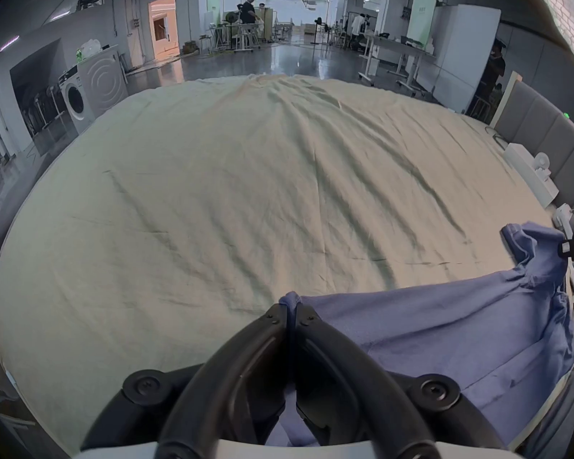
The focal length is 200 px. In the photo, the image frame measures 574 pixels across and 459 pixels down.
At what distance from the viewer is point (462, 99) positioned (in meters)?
1.626

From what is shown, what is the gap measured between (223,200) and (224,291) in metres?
0.127

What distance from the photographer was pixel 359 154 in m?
0.342

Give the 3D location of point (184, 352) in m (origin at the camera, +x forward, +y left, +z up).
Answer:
(0.162, 0.101, -0.122)

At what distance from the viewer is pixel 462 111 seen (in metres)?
1.688

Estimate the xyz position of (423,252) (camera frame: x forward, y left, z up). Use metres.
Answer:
(0.232, -0.181, -0.033)

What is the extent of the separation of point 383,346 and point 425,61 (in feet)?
14.676

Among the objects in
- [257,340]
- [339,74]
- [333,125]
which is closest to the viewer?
[257,340]

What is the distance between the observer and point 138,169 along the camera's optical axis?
313 millimetres

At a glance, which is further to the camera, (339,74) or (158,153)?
(339,74)

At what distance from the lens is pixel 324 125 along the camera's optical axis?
1.304 ft

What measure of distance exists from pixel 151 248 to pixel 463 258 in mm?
432

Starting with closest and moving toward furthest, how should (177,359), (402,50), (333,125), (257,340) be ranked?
(257,340), (177,359), (333,125), (402,50)

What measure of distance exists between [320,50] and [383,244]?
221.51 inches

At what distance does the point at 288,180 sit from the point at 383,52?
5983 millimetres

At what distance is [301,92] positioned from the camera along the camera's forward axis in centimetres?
53.1

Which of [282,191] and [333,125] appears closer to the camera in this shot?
[282,191]

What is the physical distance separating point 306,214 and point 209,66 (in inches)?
166.39

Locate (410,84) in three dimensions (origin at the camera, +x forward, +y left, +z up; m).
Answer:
(2.437, -2.074, 2.444)

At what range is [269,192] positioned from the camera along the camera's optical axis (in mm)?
280

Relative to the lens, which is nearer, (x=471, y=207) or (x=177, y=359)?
(x=177, y=359)

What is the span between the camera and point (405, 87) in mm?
2435

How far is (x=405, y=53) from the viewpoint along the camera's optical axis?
189.9cm
